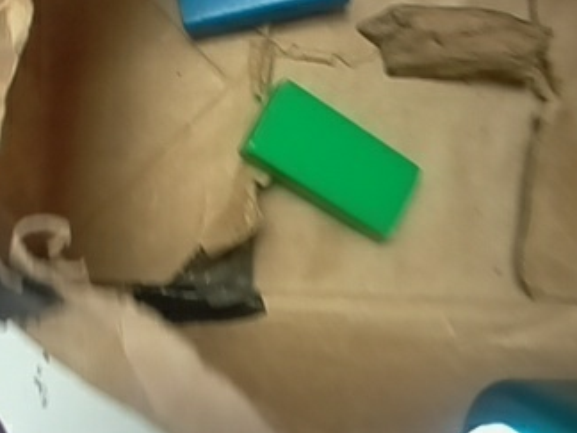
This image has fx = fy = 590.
[request] Say the depth of the point at (528, 259). In cm, please. Digits only.
[reply] 22.7
[request] What depth would a depth sensor at the camera report for the point at (574, 6) in cm? Digits only.
[reply] 22.4
[request] The point at (102, 130) — depth in cm? Digits only.
[reply] 22.3
[request] Give the depth of the point at (145, 4) relative to the camera. In cm, please. Digits only.
[reply] 22.2
